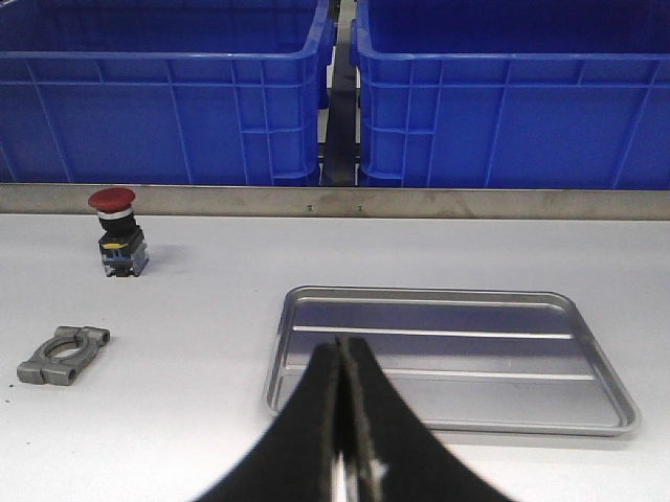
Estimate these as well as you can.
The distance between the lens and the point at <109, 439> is 31.7 centimeters.
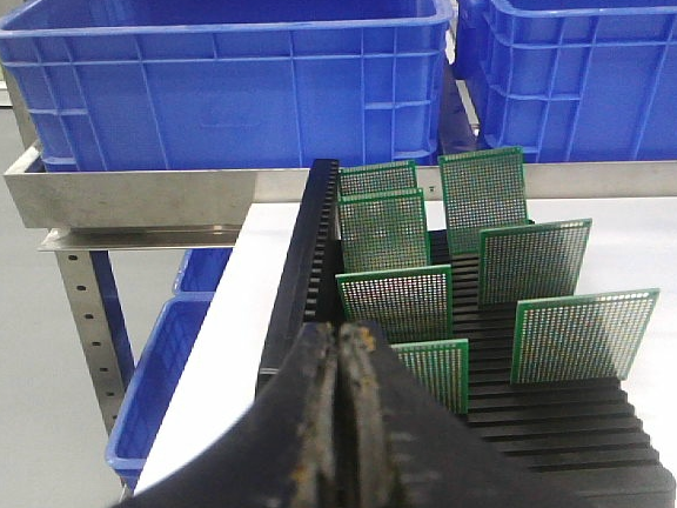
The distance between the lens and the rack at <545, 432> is 28.9 centimeters.
